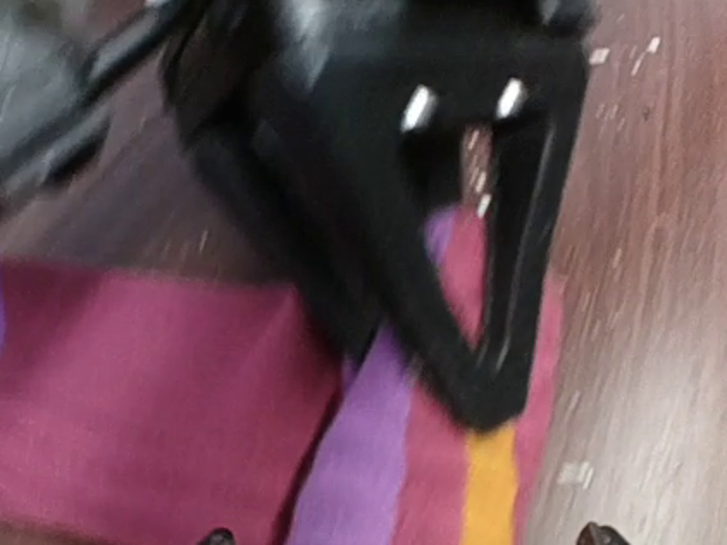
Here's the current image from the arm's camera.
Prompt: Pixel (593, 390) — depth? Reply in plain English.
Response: The depth is 140 millimetres.

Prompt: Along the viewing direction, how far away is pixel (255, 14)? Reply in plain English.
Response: Roughly 81 millimetres from the viewpoint.

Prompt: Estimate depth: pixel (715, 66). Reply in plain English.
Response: That's 215 millimetres.

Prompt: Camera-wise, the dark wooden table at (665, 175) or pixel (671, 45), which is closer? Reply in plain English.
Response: the dark wooden table at (665, 175)

